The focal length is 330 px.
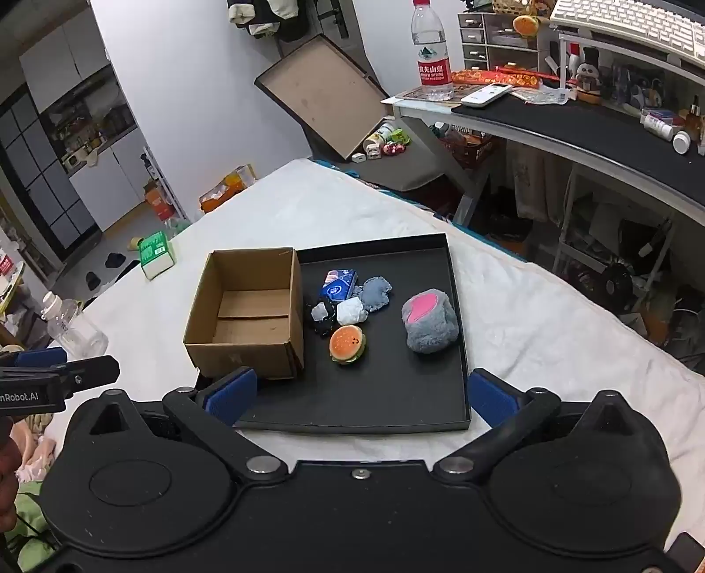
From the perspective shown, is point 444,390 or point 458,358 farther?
point 458,358

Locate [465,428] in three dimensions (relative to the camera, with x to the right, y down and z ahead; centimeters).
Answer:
(12.1, 15.6, 33.6)

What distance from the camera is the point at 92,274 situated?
5.605 ft

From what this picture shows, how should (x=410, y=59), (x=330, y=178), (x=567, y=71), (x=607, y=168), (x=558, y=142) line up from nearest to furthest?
(x=607, y=168)
(x=558, y=142)
(x=567, y=71)
(x=330, y=178)
(x=410, y=59)

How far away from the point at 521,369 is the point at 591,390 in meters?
0.10

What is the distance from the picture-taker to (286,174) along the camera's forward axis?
916 mm

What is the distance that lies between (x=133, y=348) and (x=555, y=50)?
45.06 inches

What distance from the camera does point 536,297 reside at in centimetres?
42.4

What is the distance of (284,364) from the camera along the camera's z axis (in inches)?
15.79

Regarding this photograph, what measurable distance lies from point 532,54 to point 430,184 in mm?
416

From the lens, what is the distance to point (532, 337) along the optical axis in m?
0.39

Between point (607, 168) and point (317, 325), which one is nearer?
point (607, 168)

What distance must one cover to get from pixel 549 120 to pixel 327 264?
449mm

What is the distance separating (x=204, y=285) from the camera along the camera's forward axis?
1.484 ft

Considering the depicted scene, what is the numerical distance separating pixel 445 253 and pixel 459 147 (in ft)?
1.15

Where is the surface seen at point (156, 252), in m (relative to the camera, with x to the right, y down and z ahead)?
(-0.527, -0.101, 0.733)

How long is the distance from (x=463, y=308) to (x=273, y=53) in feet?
5.71

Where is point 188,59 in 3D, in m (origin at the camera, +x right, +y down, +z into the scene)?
(-0.848, -1.149, 1.159)

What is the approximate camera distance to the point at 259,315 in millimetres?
508

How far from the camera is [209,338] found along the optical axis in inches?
17.99

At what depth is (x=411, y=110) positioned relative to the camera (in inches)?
20.89

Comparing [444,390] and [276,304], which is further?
[276,304]

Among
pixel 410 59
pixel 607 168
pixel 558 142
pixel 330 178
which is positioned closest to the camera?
pixel 607 168
